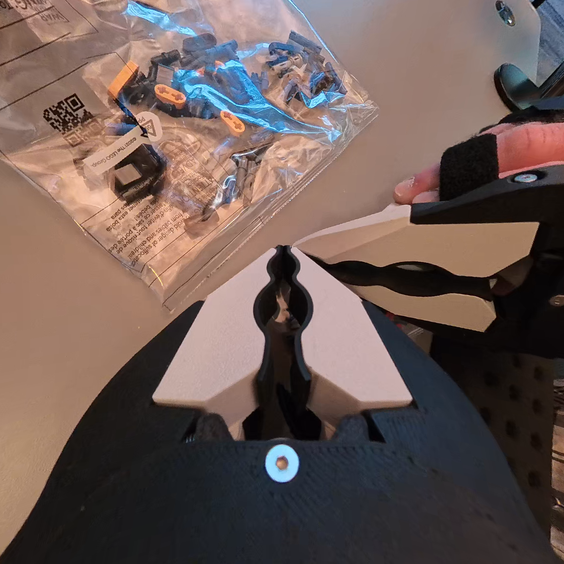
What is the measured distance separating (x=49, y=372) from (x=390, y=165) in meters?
0.23

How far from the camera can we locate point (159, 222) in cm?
13.2

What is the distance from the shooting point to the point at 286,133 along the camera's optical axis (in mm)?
168

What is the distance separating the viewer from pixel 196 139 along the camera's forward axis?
14.7cm

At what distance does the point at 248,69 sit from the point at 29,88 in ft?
0.37

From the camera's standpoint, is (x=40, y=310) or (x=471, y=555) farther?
(x=40, y=310)

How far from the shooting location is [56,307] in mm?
114

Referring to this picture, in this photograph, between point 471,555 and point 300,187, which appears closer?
point 471,555

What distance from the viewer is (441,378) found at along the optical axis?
2.71 inches

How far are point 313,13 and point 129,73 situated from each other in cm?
15.4

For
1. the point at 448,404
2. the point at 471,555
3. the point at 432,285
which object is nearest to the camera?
the point at 471,555

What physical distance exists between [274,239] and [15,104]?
12.1cm

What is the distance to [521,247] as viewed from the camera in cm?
9.8

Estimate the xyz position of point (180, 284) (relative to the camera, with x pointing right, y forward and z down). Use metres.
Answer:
(-0.049, 0.132, 0.001)

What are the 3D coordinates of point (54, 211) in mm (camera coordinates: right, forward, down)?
(-100, 119, -31)

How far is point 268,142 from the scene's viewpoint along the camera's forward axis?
0.16 meters

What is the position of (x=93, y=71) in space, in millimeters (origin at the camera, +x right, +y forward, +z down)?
(-91, 130, -103)

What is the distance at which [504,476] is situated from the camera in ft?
0.17

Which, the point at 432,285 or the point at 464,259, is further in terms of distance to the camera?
the point at 432,285

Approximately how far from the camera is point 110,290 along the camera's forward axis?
12.1 centimetres

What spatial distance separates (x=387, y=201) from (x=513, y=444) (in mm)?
170

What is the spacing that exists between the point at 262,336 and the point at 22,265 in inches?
4.25

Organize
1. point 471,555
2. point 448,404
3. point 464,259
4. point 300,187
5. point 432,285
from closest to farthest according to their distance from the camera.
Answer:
1. point 471,555
2. point 448,404
3. point 464,259
4. point 432,285
5. point 300,187
